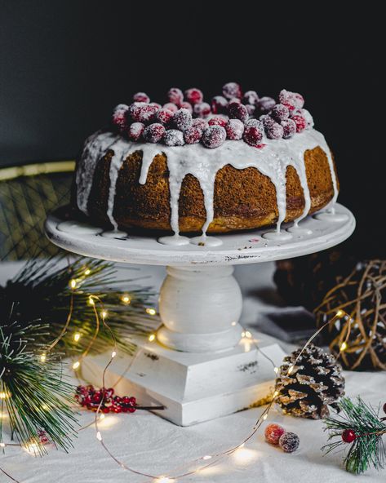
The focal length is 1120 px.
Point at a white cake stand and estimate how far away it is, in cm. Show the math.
Location: (199, 312)
Endpoints: (121, 387), (343, 206)
Apparent span = sqrt((343 - 121)^2 + (387 - 206)^2) = 286 px
Physical span ≈ 27.2 cm
Distance = focal length * physical span / apparent span = 1120 * 27.2 / 286 = 106.5 cm
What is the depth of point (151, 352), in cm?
108.9
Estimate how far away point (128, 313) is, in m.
1.180
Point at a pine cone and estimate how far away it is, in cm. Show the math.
Location: (309, 383)
Endpoints: (292, 414), (326, 352)
Apparent span = sqrt((326 - 292)^2 + (414 - 352)^2) = 71 px
Physical span ≈ 6.5 cm
Distance = focal length * physical span / apparent span = 1120 * 6.5 / 71 = 102.5 cm
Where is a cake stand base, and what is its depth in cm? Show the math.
Location: (191, 379)
Endpoints: (85, 378), (272, 378)
Apparent span = 272 - 85 = 187 px
Physical span ≈ 17.8 cm
Distance = focal length * physical span / apparent span = 1120 * 17.8 / 187 = 106.6 cm
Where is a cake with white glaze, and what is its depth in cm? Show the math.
Location: (205, 166)
Endpoints: (75, 175), (330, 156)
Apparent span = sqrt((330 - 75)^2 + (175 - 156)^2) = 256 px
Physical span ≈ 23.3 cm
Distance = focal length * physical span / apparent span = 1120 * 23.3 / 256 = 101.9 cm
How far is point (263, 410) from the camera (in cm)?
106.7
